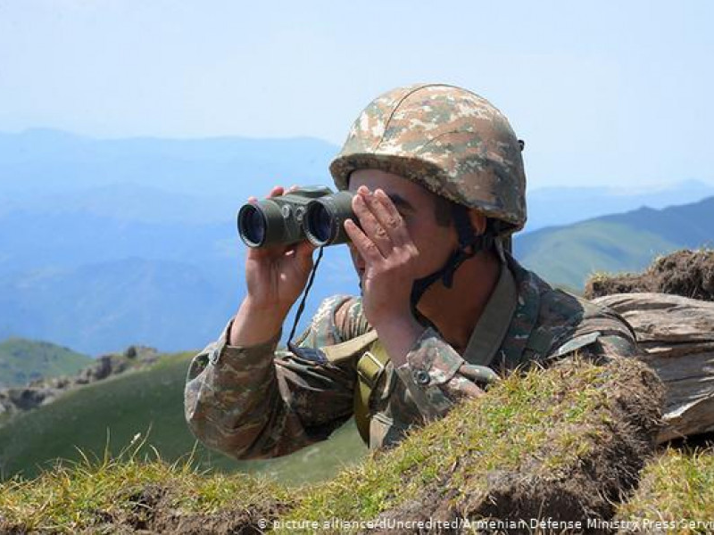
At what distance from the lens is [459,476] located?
2.86 meters

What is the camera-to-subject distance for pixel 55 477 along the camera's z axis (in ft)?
12.5

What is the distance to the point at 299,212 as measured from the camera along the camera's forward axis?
4470 millimetres

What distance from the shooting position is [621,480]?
2957mm

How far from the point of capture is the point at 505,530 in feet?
8.90

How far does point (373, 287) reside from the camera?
4226 millimetres

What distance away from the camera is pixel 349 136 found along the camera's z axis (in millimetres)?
5002

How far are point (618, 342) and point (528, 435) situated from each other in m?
1.61

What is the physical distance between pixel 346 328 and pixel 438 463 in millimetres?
2340

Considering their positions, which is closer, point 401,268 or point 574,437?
point 574,437

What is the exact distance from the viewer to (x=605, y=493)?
2862 mm

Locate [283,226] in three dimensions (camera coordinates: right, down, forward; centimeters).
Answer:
(-32, -18, 447)

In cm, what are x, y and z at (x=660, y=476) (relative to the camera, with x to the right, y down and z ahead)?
(87, 60, 296)

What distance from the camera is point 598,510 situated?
2830mm

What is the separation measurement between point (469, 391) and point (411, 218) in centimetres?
106

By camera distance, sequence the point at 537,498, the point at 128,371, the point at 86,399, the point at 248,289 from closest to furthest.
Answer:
the point at 537,498 < the point at 248,289 < the point at 86,399 < the point at 128,371

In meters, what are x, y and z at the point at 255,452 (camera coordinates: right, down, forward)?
(-0.49, 0.90, 5.03)

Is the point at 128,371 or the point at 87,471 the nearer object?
the point at 87,471

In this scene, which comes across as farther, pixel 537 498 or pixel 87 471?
pixel 87 471

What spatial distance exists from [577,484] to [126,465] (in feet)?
5.93

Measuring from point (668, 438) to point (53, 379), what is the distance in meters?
35.8

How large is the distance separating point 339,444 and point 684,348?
12.3 meters

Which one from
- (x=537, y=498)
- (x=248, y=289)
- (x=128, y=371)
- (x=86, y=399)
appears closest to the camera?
(x=537, y=498)
